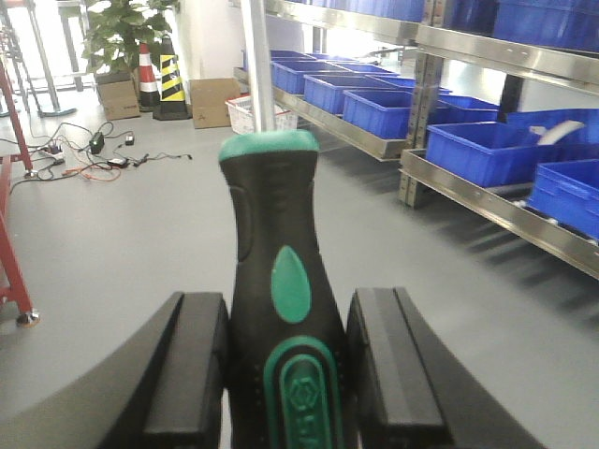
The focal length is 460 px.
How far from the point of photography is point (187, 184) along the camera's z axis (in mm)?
2647

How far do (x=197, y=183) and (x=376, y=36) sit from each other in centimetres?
126.4

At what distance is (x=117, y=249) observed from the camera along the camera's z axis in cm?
209.2

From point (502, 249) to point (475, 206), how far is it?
1.241 ft

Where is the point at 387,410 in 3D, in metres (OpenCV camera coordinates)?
(0.015, 0.032, 0.073)

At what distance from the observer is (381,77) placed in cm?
306.8

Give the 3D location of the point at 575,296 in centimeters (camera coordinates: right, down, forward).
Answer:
(108.6, 35.3, 177.5)

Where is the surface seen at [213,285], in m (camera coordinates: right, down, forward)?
(-0.303, 0.327, 1.852)

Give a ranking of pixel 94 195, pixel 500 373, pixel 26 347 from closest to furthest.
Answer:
pixel 500 373, pixel 26 347, pixel 94 195

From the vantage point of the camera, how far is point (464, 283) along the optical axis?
72.84 inches

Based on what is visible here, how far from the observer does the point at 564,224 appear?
161.8 cm

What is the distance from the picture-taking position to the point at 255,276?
0.105 metres

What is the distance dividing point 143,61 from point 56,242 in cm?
204.3

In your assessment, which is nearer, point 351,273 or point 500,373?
point 500,373

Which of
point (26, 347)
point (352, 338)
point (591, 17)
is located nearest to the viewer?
point (352, 338)

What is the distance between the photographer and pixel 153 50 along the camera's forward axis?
12.008 feet

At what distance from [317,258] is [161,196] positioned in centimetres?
251.3

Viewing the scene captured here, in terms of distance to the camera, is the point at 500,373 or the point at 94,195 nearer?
the point at 500,373

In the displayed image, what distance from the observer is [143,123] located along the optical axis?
3.570 m

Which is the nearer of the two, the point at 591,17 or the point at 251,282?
the point at 251,282

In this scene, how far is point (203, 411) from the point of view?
0.076m

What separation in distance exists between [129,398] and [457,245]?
216.3 cm

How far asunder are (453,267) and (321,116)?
1.156 metres
